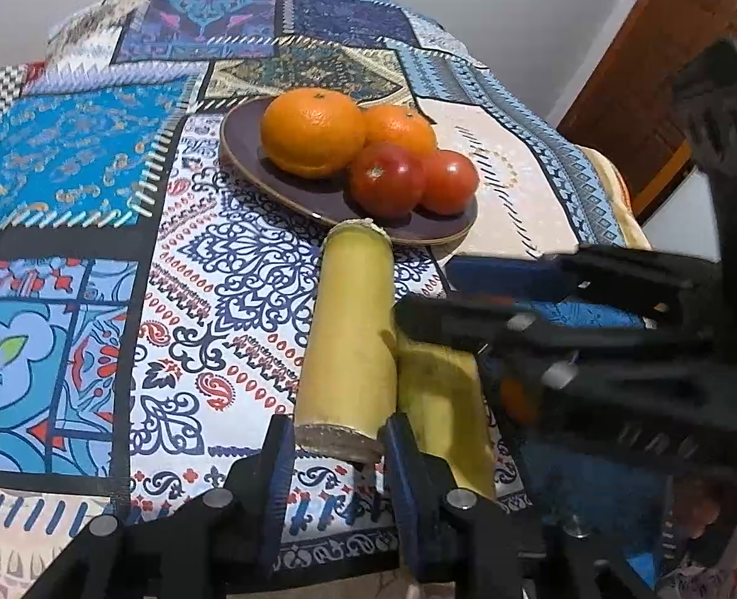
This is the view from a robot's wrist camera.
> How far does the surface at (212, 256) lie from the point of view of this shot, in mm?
It's 188mm away.
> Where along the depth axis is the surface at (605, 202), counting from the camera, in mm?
It's roughly 360mm from the lens.
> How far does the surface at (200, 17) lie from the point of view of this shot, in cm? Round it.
About 38cm.
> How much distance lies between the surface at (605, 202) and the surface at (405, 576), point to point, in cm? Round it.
41cm
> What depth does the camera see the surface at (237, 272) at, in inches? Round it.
7in from the camera.
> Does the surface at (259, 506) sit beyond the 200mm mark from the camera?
no
